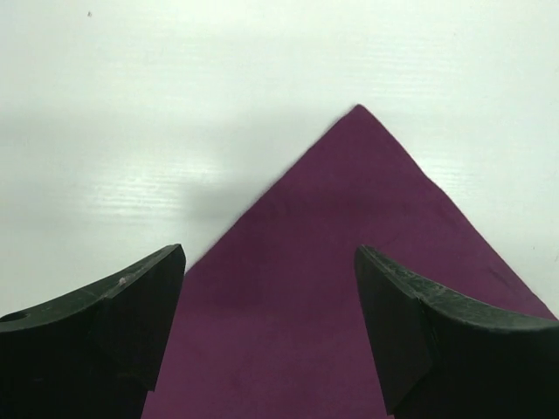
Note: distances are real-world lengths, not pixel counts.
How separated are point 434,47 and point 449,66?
0.052 feet

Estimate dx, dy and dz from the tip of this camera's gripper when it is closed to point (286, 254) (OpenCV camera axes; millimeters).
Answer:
(9, 10, 79)

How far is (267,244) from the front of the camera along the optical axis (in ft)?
0.74

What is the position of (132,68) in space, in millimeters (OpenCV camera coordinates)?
(-88, -86, 199)

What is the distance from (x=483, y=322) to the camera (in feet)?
0.21

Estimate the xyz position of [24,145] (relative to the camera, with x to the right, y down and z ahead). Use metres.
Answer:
(-0.151, -0.040, 0.197)

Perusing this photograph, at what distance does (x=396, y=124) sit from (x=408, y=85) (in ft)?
0.08

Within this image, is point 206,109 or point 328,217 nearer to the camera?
point 206,109

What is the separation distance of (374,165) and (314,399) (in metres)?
0.17

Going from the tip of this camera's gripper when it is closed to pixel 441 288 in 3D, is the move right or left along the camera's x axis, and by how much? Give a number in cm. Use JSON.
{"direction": "right", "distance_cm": 5.0}

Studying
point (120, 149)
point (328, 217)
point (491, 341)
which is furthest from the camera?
point (328, 217)

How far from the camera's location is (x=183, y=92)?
0.20 m

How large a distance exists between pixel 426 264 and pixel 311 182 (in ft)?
0.33

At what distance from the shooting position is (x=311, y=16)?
0.678 ft

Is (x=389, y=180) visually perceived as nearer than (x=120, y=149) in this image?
No

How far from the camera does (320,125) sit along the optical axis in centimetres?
21.7

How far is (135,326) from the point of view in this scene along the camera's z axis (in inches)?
3.93

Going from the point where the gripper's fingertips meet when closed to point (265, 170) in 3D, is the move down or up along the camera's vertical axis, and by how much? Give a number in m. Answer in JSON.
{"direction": "up", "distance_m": 0.044}

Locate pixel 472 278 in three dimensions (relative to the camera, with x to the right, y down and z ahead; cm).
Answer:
(13.6, 4.5, 24.2)

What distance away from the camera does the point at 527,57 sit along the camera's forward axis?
8.89 inches

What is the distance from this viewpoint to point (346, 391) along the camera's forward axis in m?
0.24

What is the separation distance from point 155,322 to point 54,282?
138 mm

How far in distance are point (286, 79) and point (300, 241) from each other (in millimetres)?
103

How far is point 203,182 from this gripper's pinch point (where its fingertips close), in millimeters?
84

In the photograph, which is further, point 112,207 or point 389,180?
point 389,180

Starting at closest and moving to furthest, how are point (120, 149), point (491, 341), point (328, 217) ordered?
point (491, 341)
point (120, 149)
point (328, 217)

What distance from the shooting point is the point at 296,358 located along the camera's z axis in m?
0.24
